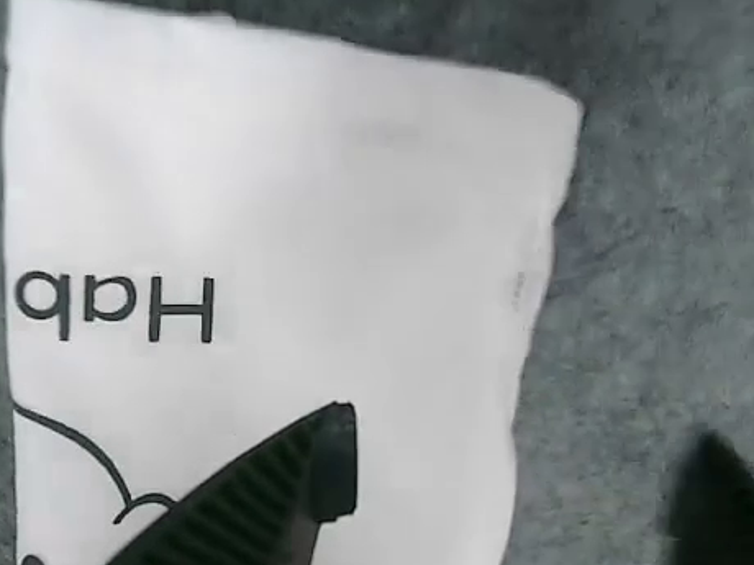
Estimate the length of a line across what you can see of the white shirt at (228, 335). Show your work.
Real size ≈ 15.0 cm
Opposite edges: (5, 298), (518, 383)
Apparent size = √((518 − 5)² + (383 − 298)²) = 520 px
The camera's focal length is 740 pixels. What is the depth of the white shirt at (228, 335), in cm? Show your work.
Depth = focal length × real size / apparent size = 740 × 15.0 / 520 = 21.3 cm
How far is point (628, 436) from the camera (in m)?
0.232
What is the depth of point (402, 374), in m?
0.221
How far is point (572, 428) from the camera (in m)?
0.230
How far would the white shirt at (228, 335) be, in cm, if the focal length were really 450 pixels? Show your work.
Depth = focal length × real size / apparent size = 450 × 15.0 / 520 = 13.0 cm
